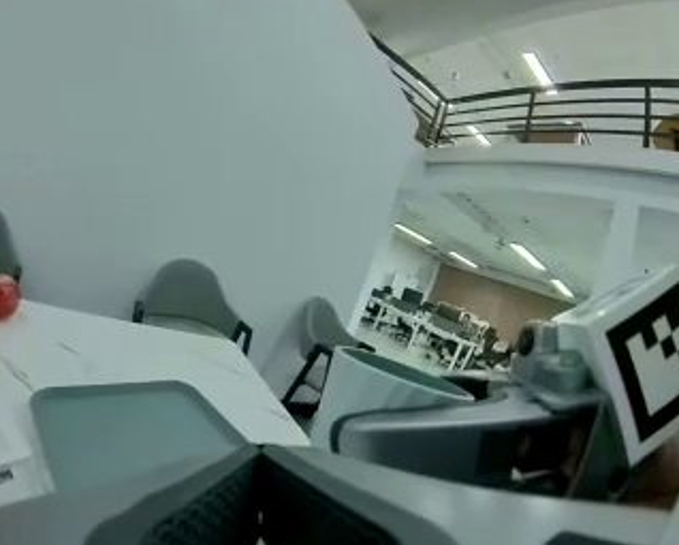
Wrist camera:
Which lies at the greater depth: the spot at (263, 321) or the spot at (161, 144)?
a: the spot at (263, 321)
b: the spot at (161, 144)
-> a: the spot at (263, 321)
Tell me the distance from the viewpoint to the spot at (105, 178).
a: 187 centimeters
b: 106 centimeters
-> b: 106 centimeters
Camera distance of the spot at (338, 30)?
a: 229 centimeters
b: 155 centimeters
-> b: 155 centimeters
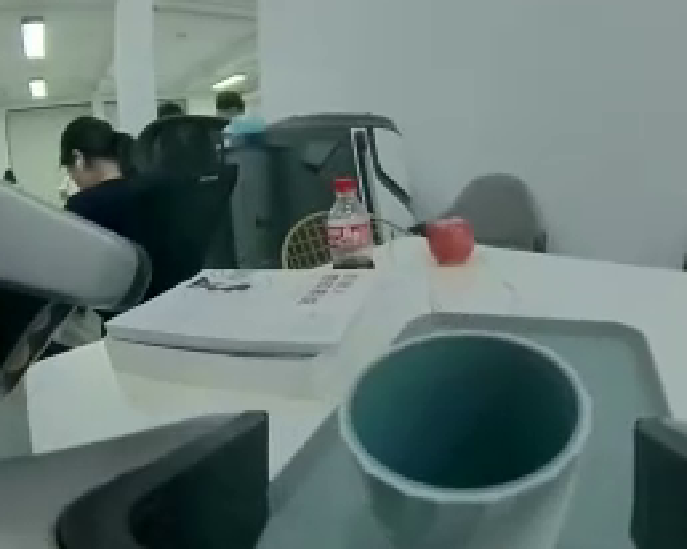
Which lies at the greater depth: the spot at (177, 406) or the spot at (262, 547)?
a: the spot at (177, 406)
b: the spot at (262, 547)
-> a: the spot at (177, 406)
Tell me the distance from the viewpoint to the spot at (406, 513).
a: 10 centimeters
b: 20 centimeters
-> a: 10 centimeters
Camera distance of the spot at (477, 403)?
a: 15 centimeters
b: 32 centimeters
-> a: 15 centimeters
